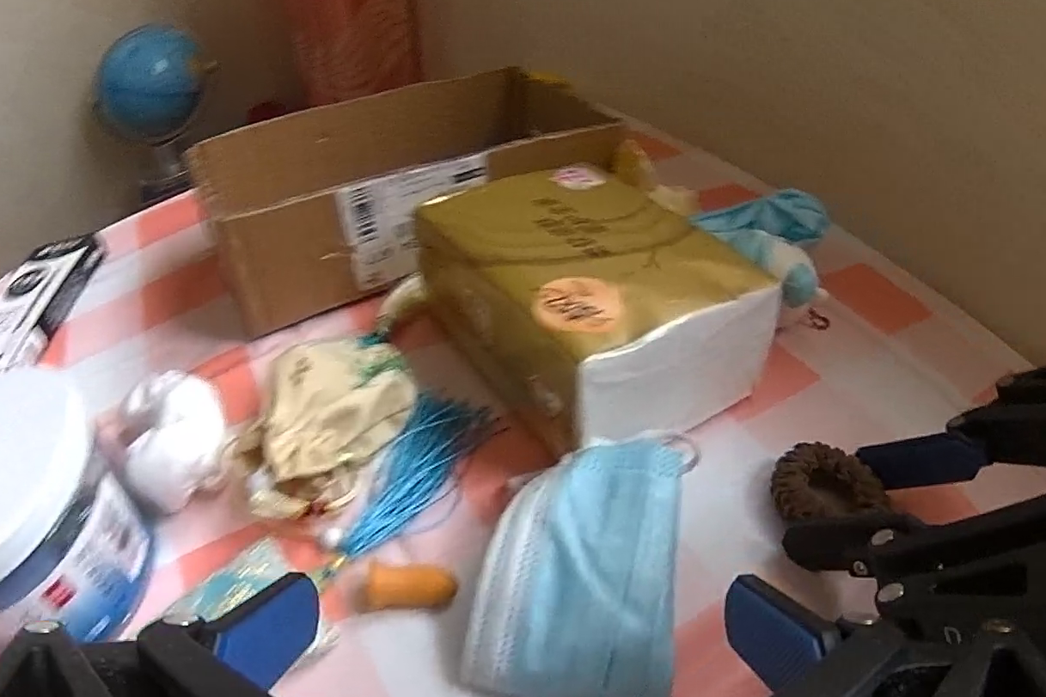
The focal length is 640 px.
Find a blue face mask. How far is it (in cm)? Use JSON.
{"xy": [572, 624], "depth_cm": 17.0}
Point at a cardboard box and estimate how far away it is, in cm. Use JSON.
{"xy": [319, 221], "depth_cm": 27.2}
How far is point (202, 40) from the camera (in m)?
0.932
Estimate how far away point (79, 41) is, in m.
0.789
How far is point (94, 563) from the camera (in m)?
0.174
